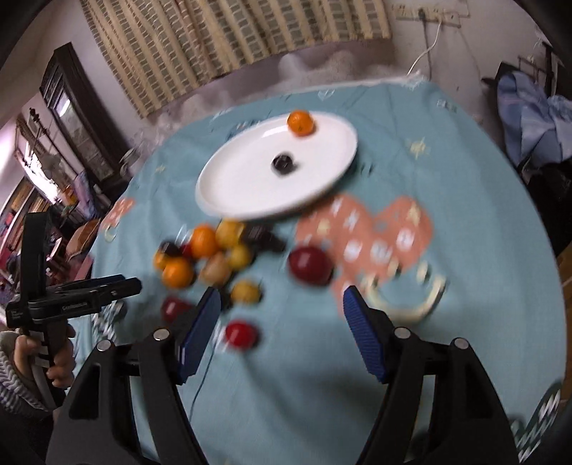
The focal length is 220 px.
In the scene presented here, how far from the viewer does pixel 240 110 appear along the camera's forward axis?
22.64 inches

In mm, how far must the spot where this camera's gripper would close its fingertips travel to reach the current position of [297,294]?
83

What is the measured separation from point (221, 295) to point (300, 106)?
1.499 ft

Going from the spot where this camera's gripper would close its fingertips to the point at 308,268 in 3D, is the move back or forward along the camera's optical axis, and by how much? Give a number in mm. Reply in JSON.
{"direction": "forward", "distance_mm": 60}

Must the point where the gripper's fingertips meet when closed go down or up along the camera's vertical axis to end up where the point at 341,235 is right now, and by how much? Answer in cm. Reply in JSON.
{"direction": "up", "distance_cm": 3.5}

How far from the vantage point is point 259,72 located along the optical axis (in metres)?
0.88

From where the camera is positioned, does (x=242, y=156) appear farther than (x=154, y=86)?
No

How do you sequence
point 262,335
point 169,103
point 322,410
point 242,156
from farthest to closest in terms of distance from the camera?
point 169,103 → point 242,156 → point 262,335 → point 322,410

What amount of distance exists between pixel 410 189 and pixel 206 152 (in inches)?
17.05

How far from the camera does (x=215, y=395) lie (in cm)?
16.6

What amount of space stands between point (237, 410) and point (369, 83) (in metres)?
0.68

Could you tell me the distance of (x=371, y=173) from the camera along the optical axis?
0.847ft

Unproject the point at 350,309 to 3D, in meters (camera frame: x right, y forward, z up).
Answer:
(0.034, 0.104, -0.039)

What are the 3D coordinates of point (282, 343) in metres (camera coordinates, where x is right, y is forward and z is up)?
(0.000, 0.183, -0.100)

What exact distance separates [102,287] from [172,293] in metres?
0.11

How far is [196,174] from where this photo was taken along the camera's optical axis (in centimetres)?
42.5

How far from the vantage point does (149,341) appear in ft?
0.21

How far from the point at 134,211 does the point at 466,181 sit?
0.64 metres

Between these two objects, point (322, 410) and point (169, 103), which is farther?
point (169, 103)

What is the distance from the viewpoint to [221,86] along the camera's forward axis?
0.96 metres

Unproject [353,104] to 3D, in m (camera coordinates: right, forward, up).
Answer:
(0.147, 0.389, 0.271)

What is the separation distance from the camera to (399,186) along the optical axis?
0.23m

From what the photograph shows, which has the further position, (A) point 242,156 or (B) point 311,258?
(A) point 242,156

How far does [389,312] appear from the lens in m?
0.17

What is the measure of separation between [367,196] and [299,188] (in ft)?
0.30

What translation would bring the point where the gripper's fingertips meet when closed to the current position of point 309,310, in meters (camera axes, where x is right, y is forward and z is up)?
(0.023, 0.065, -0.034)

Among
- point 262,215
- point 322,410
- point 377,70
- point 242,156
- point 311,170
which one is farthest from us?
point 377,70
